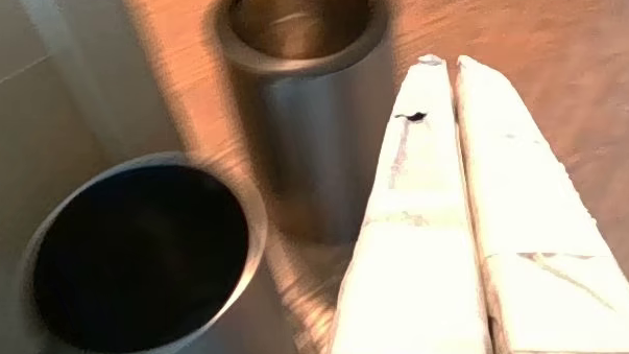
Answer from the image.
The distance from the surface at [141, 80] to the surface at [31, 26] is 11.4 centimetres.
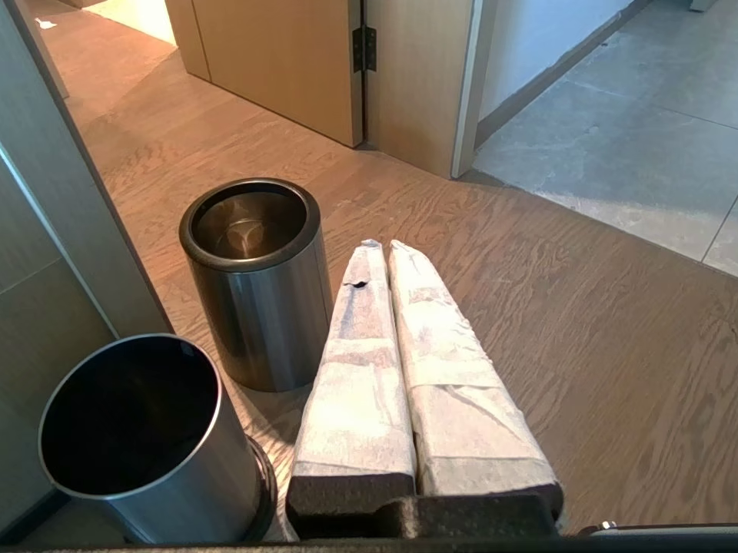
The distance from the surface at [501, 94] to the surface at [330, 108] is 47.6 centimetres.
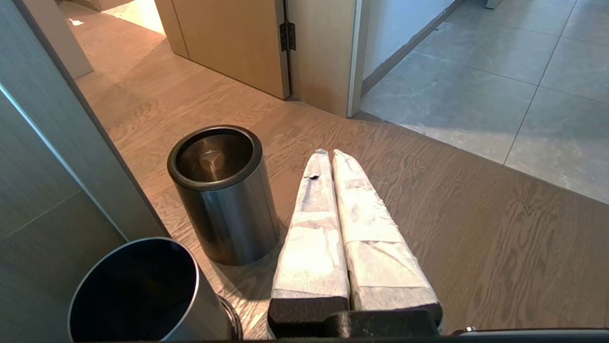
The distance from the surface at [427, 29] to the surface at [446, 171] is 108.4 centimetres.
